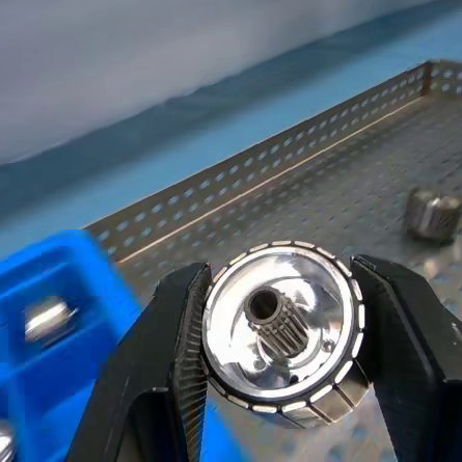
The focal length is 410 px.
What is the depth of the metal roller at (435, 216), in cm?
26.6
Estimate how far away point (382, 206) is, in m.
0.331
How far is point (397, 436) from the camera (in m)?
0.075
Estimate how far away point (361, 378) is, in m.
0.084
